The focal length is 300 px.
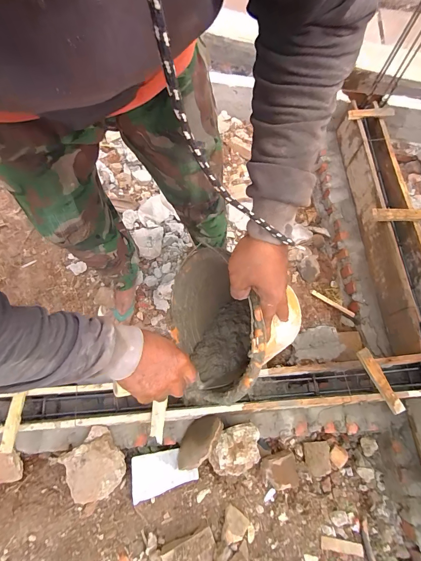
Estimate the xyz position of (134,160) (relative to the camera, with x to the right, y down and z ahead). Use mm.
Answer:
(-335, -530, 1311)

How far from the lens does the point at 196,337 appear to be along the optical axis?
615 millimetres

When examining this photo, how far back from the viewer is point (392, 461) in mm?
982

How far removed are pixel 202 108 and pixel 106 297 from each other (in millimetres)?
722

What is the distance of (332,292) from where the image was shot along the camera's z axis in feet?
4.010

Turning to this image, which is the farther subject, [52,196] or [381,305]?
[381,305]

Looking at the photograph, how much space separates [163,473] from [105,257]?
0.676 metres

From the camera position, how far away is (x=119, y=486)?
0.927 metres

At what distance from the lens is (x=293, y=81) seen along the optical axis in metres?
0.310

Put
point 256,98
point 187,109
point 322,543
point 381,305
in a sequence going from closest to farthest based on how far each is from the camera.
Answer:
point 256,98 < point 187,109 < point 322,543 < point 381,305

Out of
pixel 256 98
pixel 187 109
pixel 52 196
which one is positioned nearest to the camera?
pixel 256 98

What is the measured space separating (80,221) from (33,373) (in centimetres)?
40.2

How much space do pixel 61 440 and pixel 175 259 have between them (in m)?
0.735

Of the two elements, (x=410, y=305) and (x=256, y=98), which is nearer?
(x=256, y=98)

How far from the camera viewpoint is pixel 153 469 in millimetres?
904

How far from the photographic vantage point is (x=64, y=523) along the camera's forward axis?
84.4 cm

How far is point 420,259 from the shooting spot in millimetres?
1050

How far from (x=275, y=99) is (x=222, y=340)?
0.418m

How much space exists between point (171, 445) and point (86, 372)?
77.4cm

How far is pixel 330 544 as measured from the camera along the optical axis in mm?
893

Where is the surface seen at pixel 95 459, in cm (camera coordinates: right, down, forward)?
(-34.7, 54.0, 89.1)

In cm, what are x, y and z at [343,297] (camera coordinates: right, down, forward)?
(54.7, 7.2, 121.7)

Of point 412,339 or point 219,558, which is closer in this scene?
point 219,558
